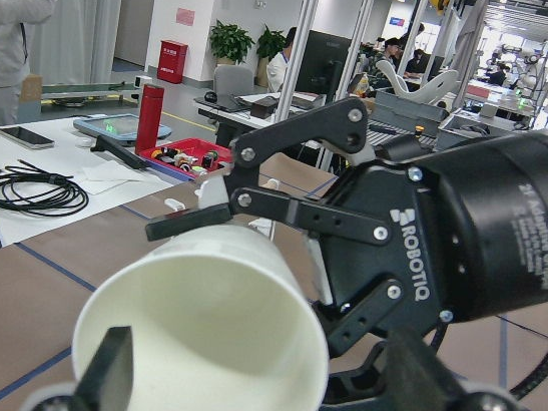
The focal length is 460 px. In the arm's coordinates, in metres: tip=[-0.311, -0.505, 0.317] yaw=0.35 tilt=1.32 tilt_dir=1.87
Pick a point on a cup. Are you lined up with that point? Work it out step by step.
Cup: pixel (228, 336)
Going straight down, the gripper lands at: (265, 338)
Offset right in the image: about -0.008 m
Offset up in the image: about 0.028 m
Image right, in the arm's axes = (cos(yaw), sin(yaw)) = (cos(0.35), sin(0.35)) = (0.939, 0.343)
Image up, in the arm's axes = (-sin(yaw), cos(yaw)) = (-0.343, 0.939)
Move = offset right * image right + offset up * image up = -0.008 * (0.939, 0.343) + 0.028 * (-0.343, 0.939) = (-0.017, 0.024) m
Goal = tip + move = (-0.311, -0.505) + (-0.017, 0.024) = (-0.328, -0.481) m
Distance to move = sqrt((-0.017)^2 + 0.024^2) = 0.029 m
Lined up (within 0.02 m)? 0.029 >= 0.02, so no
